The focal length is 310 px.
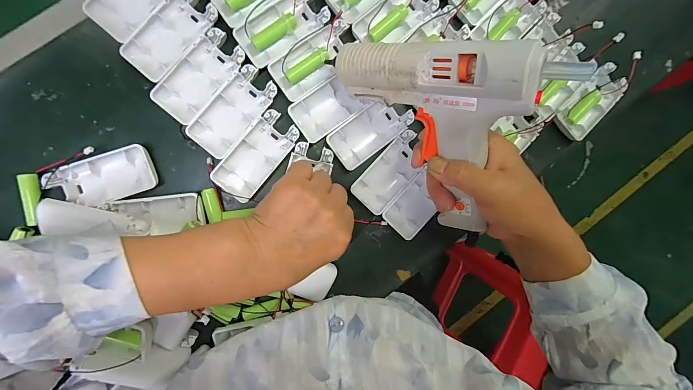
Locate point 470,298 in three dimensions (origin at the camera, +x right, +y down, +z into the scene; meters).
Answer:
(0.467, 0.390, 1.153)

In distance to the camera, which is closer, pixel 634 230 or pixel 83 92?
pixel 83 92

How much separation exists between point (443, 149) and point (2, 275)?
0.311m

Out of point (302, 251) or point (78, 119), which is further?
point (78, 119)

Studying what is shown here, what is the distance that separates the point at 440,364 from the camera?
267 millimetres

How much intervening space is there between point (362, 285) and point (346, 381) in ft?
0.387

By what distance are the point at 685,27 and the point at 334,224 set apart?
1.605ft

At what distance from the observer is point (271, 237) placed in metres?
0.238

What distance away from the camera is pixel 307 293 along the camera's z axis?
12.83 inches

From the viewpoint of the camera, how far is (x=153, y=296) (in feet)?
0.685

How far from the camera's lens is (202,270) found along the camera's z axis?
0.220 m

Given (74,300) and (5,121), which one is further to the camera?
(5,121)

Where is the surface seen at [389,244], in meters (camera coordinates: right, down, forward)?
(0.049, 0.058, 0.355)

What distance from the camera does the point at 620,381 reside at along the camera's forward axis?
0.862ft

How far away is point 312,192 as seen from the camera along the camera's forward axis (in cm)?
25.3

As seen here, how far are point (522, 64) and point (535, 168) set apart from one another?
22.1cm

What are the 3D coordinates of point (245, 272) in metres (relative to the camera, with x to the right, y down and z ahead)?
(-0.074, 0.057, 0.226)

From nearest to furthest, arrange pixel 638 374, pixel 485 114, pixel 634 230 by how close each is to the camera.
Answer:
pixel 485 114
pixel 638 374
pixel 634 230

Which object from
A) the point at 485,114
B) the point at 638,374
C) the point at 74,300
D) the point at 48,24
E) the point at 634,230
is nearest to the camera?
the point at 74,300

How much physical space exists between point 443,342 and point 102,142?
383 mm

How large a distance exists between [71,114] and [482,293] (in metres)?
1.229

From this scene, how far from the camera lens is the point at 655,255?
126.7 cm

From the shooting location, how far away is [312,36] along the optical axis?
317 mm
